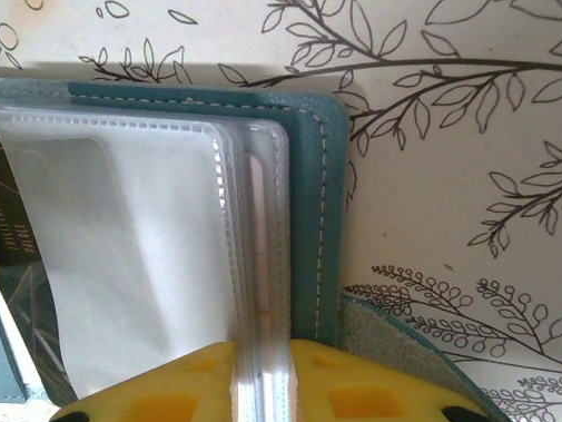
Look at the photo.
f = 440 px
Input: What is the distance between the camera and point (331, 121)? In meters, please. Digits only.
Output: 0.073
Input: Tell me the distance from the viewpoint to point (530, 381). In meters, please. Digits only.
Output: 0.085
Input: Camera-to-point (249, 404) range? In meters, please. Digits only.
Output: 0.098
